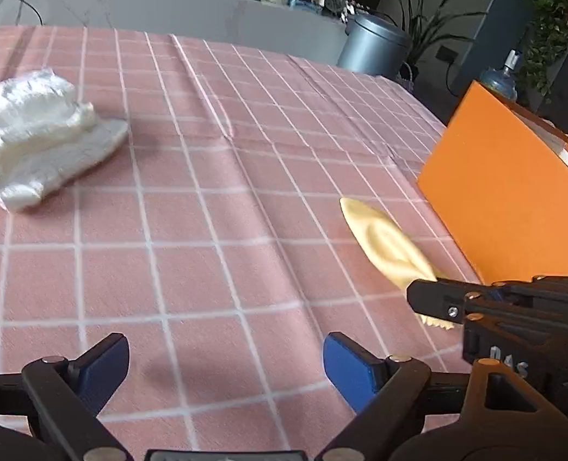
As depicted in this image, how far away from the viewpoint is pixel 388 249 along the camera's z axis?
22.6 centimetres

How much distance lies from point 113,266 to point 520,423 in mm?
178

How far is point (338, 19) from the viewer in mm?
1527

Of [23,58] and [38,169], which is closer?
[38,169]

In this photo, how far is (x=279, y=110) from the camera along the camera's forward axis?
378mm

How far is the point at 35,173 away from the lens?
19.0cm

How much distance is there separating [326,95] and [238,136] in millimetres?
188

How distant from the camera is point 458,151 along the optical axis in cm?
31.8

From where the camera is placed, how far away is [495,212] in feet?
0.922

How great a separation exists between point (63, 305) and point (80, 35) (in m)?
0.365

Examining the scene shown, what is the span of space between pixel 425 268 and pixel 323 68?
41.2cm

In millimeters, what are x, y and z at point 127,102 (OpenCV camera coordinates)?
(-123, -105, 299)

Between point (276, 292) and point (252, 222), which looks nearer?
point (276, 292)

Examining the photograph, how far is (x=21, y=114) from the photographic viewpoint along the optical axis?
0.207m

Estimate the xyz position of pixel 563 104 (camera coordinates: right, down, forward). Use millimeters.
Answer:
(1961, -862, 2220)

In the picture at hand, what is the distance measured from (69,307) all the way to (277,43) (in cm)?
151.5

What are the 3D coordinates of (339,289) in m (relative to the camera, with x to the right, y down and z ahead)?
(0.032, 0.033, 0.229)

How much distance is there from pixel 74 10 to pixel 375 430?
57.16 inches

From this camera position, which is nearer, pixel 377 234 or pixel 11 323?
pixel 11 323

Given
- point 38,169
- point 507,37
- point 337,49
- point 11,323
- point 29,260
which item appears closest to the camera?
point 11,323

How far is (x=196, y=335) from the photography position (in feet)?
0.570

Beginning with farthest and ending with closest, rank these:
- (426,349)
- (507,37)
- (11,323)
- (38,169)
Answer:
(507,37) > (426,349) > (38,169) > (11,323)

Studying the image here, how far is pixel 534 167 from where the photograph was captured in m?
0.248
